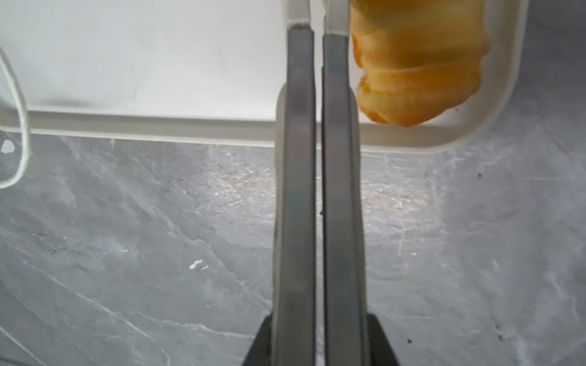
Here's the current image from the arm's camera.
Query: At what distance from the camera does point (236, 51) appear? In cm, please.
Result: 16.3
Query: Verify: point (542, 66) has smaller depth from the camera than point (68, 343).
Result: yes
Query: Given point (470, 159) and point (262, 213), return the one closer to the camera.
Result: point (470, 159)
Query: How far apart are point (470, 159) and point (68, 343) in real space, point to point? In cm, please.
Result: 33.0
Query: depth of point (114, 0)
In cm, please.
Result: 17.2
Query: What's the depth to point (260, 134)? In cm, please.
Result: 17.9
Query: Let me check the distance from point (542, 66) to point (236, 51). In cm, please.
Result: 13.7
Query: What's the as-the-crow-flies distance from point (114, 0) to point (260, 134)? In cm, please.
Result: 9.9
